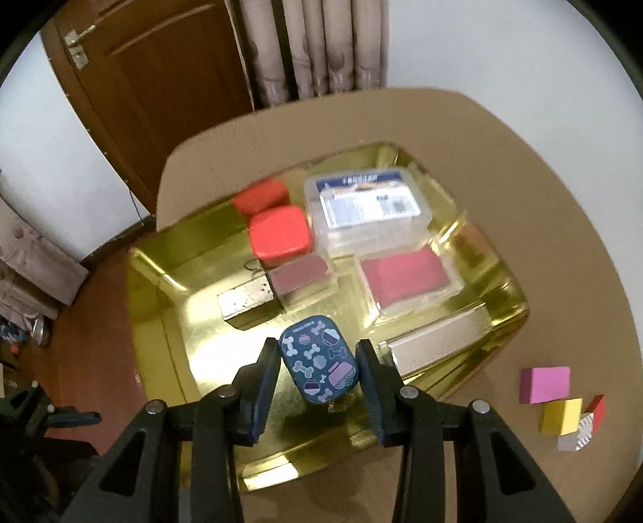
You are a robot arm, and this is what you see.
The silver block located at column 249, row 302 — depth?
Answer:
6.4 inches
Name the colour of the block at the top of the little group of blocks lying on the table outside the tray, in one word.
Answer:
Pink
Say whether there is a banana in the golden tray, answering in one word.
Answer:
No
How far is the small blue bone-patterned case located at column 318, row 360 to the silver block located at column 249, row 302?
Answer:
2.9 inches
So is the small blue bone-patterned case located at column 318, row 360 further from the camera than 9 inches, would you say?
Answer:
no
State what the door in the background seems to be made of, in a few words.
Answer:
Brown wood
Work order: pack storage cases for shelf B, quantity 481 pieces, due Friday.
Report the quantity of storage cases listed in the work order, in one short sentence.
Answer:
The work order lists 481 pieces.
